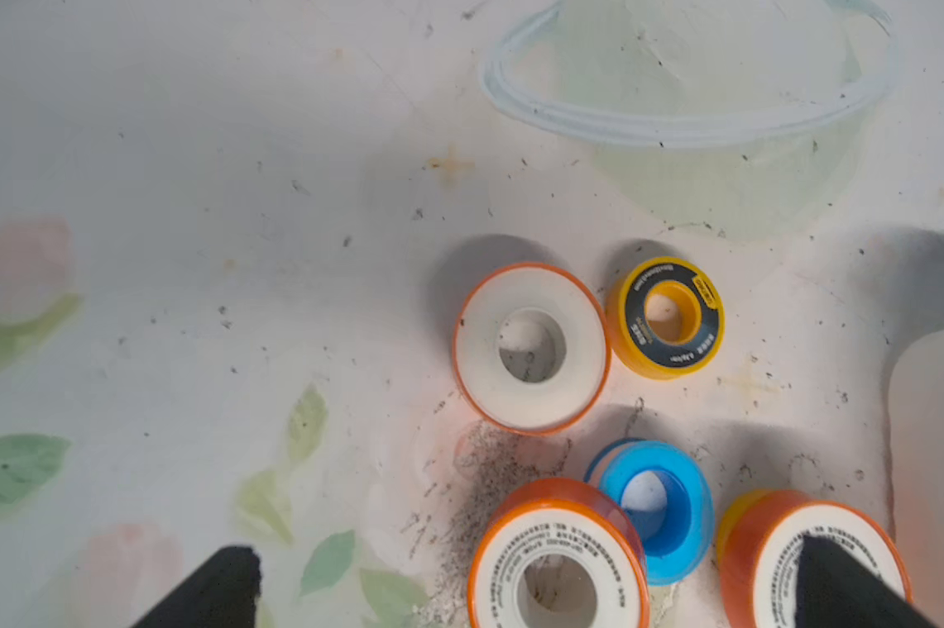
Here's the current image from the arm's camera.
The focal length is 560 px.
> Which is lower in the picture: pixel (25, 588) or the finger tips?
Pixel (25, 588).
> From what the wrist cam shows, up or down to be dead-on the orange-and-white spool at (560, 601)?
Down.
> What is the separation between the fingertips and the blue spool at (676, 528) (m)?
Roughly 0.190 metres.
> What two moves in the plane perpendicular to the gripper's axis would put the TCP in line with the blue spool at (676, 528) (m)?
0.070 metres right, 0.139 metres down.
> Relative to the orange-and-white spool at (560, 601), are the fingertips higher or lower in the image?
Higher.
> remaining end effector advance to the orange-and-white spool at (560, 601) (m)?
Roughly 0.087 metres.
